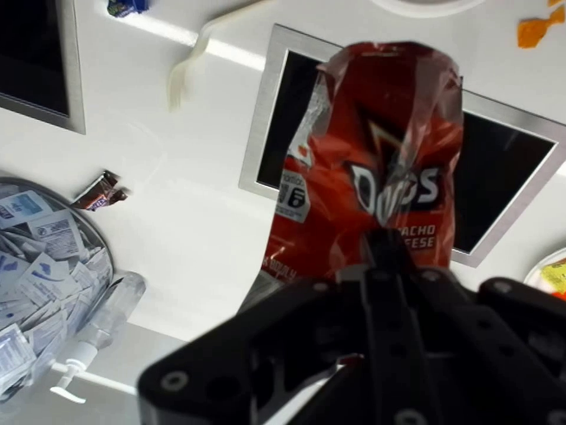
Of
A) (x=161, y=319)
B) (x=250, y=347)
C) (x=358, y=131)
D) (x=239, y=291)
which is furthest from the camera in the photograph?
(x=161, y=319)

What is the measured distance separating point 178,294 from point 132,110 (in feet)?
0.970

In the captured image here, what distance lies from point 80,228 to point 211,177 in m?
0.209

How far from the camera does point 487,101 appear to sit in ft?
1.204

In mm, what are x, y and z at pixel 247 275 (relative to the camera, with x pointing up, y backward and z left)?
(-86, -587, 47)

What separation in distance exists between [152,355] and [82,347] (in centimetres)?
17.0

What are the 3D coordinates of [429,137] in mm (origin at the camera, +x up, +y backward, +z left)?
(29, -163, -56)

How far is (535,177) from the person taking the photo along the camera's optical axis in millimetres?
397

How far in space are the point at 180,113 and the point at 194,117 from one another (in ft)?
0.052

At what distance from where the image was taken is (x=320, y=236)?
173 mm

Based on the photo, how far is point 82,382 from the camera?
0.667 metres

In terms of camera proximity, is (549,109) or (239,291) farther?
(239,291)

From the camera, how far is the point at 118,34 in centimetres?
41.3

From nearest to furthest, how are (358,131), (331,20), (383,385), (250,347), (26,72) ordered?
(383,385)
(250,347)
(358,131)
(331,20)
(26,72)

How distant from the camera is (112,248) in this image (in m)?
0.619

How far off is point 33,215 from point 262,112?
0.327 meters

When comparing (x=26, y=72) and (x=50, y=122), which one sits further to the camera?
(x=50, y=122)

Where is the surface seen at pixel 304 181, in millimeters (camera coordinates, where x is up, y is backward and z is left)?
(12, -173, -9)

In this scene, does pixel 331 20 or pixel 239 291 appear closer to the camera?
pixel 331 20

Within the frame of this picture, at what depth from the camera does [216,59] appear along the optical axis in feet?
1.327

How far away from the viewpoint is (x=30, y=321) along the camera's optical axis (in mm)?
490

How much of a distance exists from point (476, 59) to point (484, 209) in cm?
15.5

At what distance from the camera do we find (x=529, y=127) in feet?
1.216
